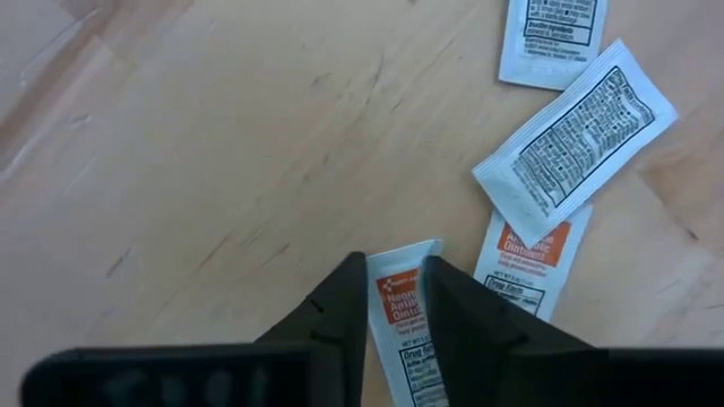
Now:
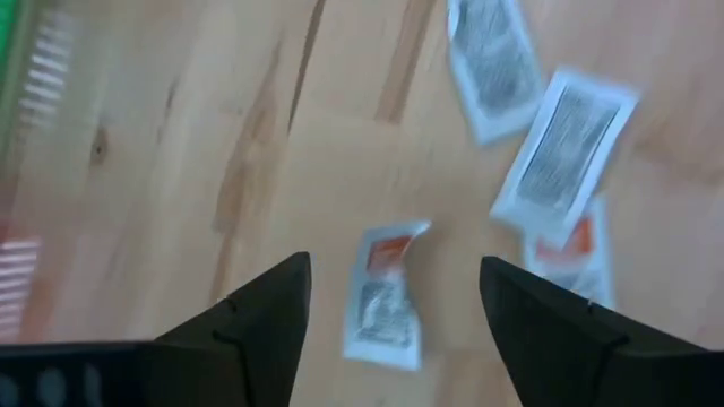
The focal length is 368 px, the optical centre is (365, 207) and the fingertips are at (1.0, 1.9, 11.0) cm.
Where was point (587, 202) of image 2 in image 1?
[577, 208]
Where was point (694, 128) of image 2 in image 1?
out of view
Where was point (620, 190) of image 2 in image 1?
[611, 207]
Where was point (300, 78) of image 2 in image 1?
out of view
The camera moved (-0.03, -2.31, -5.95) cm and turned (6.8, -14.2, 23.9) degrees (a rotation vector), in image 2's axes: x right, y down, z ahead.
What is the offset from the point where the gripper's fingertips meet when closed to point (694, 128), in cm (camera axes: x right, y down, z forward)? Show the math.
Match in image 1: out of view, so can't triangulate
Depth ≈ 13.6 cm
Right of the camera ≈ 12.3 cm
Down from the camera ≈ -3.0 cm
Offset = (right, down, depth) - fingertips = (12.3, -3.0, 13.6) - (1.0, 1.9, 11.0) = (11.3, -4.9, 2.6) cm
Between the fingers? no
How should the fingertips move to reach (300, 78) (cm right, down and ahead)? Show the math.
Match in image 1: out of view, so can't triangulate
Depth ≈ 15.2 cm
Right of the camera = (x - centre x) · depth / focal length = (300 - 365) · 15.2 / 368 = -2.7 cm
Down from the camera = (y - centre y) · depth / focal length = (78 - 207) · 15.2 / 368 = -5.3 cm
Offset = (right, down, depth) - fingertips = (-2.7, -5.3, 15.2) - (1.0, 1.9, 11.0) = (-3.7, -7.2, 4.2) cm
Between the fingers? no
